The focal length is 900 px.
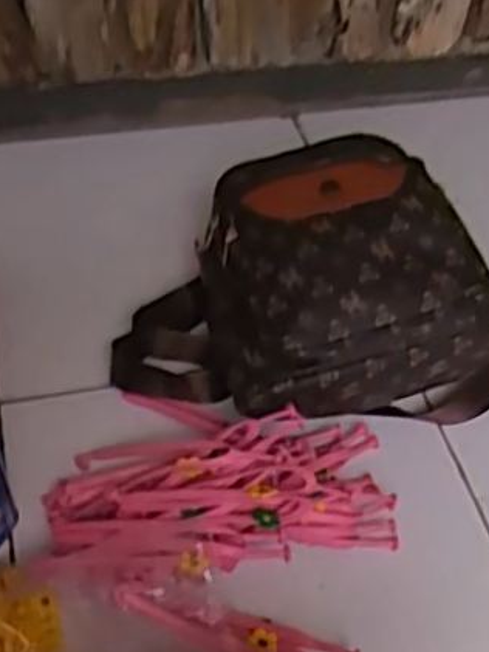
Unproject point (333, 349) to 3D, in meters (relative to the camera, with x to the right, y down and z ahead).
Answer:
(0.074, 0.020, 0.739)

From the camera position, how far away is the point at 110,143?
109.2cm

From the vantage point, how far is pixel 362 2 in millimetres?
1060

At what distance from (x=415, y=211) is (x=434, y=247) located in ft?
0.12

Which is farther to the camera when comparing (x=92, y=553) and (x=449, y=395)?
(x=449, y=395)

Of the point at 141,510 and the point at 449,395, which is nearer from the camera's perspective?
the point at 141,510

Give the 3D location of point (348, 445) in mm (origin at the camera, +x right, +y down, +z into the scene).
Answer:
(94, 108, 796)

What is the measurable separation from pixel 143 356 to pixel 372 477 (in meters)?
0.25

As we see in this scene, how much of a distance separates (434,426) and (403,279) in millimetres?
151

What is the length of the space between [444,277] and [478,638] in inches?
11.65

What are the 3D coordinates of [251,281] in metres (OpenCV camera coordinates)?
(0.007, -0.037, 0.773)

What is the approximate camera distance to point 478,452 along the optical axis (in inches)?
31.47

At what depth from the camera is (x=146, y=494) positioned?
71.3 centimetres

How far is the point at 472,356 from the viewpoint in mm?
778

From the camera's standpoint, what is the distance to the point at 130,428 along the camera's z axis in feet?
2.71

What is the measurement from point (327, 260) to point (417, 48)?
0.48m

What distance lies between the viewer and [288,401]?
2.476ft

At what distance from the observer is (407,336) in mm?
743

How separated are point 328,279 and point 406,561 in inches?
9.61

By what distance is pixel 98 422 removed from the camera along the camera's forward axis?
0.83 meters
